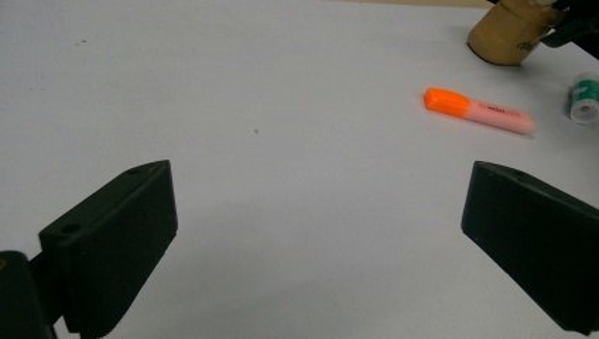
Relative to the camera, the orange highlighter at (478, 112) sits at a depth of 31 centimetres.
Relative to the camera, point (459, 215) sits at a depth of 23 centimetres.
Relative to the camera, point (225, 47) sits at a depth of 30 centimetres.
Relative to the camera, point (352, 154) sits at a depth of 25 centimetres.
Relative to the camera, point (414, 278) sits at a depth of 19 centimetres.
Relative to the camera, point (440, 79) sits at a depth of 35 centimetres.
